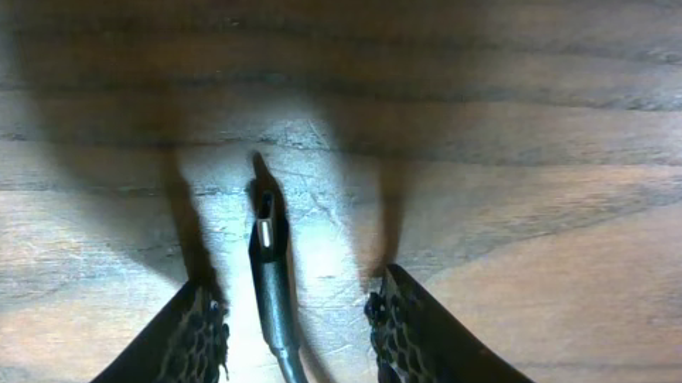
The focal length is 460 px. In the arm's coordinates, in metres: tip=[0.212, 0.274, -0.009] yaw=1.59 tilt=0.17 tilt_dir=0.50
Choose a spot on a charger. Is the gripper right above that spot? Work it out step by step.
Charger: at (269, 252)
Where the gripper would land: (279, 309)
Offset right in the image ≈ -0.002 m
Offset up in the image ≈ 0.016 m
Image right, in the arm's axes = (cos(yaw), sin(yaw)) = (cos(1.59), sin(1.59)) = (-0.019, 1.000)
Image up, in the arm's axes = (-sin(yaw), cos(yaw)) = (-1.000, -0.019)
Move = offset right * image right + offset up * image up = -0.002 * (-0.019, 1.000) + 0.016 * (-1.000, -0.019) = (-0.016, -0.002) m
New position = tip + move = (0.212, 0.274) + (-0.016, -0.002) = (0.196, 0.272) m
Length of the move = sqrt((-0.016)^2 + (-0.002)^2) = 0.016 m
Lined up (within 0.02 m)? 0.016 < 0.02, so yes
